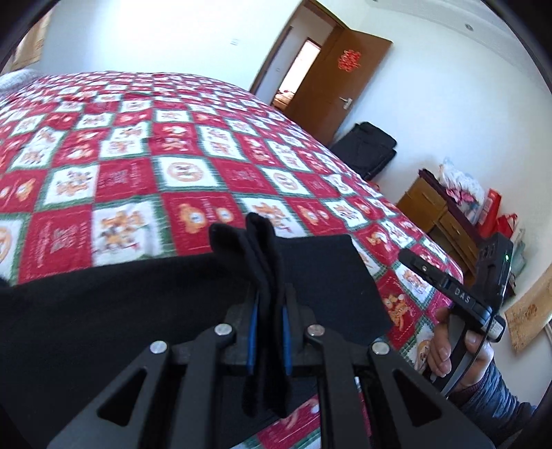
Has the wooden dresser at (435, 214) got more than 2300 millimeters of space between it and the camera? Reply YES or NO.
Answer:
NO
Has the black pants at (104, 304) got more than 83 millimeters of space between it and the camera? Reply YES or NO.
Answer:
YES
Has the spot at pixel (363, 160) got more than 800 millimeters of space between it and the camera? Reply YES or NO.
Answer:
YES
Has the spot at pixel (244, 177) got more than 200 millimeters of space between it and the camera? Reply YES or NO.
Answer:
YES
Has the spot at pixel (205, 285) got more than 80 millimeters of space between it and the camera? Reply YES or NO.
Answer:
YES
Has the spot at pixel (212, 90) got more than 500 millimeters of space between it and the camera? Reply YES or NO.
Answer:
YES
